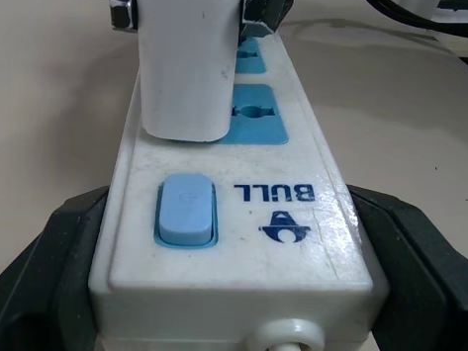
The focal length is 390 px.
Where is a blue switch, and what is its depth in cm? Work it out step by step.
Pixel: (185, 223)
Edges: (158, 210), (214, 210)
Span in the image = 214 - 158 = 56 px
Physical span ~ 1.2 cm
Depth = focal length * physical span / span in the image = 390 * 1.2 / 56 = 8.4 cm
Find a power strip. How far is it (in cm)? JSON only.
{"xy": [289, 272], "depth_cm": 7.6}
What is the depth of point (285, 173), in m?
0.10
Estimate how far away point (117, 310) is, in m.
0.08
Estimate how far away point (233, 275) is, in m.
0.07
